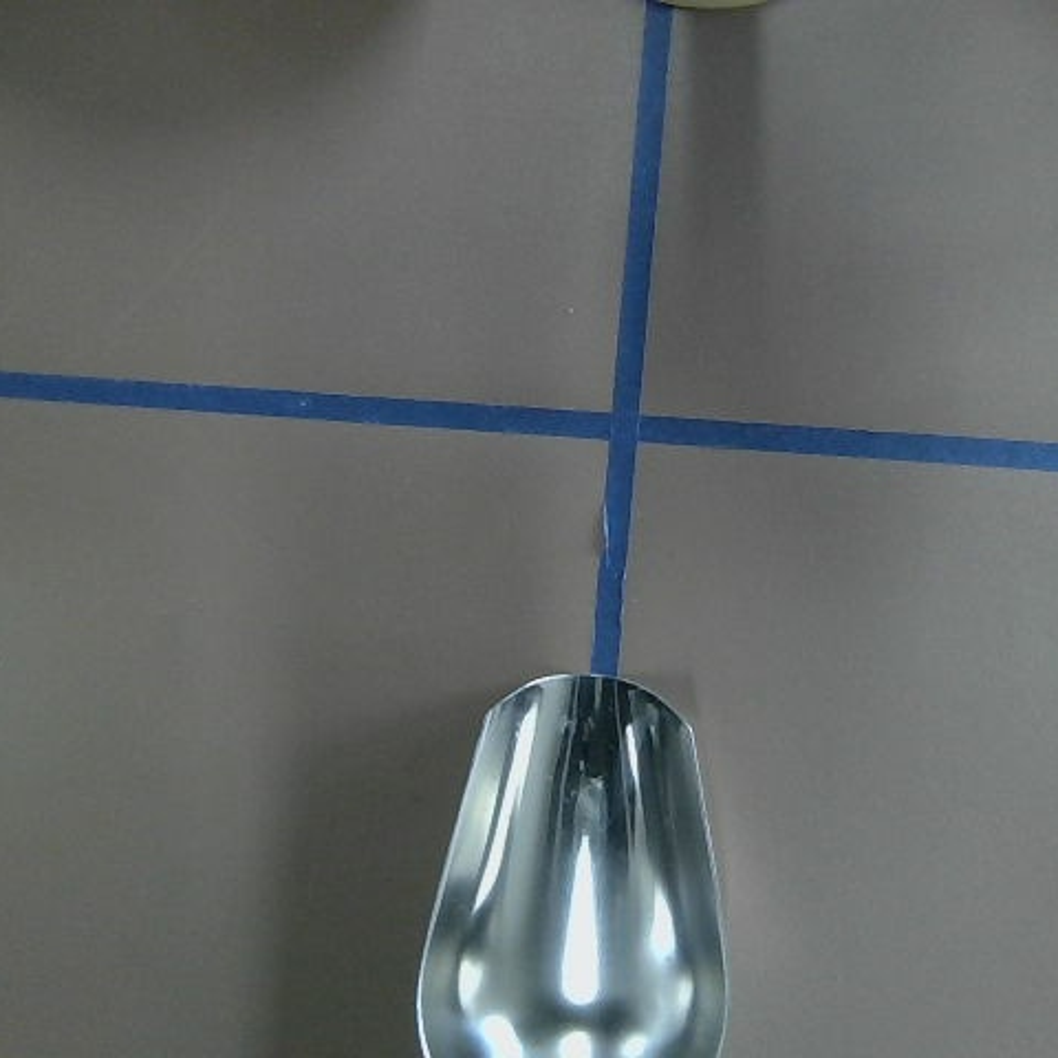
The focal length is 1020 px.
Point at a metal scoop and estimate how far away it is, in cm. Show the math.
Pixel: (574, 946)
Edge pixels: (446, 867), (713, 867)
Size in the image = 713 − 446 = 267 px
Actual size ≈ 9.0 cm
Distance from the camera = focal length × actual size ÷ size in the image = 1020 × 9.0 ÷ 267 = 34.4 cm
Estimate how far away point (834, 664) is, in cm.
36.2
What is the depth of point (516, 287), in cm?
37.5
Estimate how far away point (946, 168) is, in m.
0.369
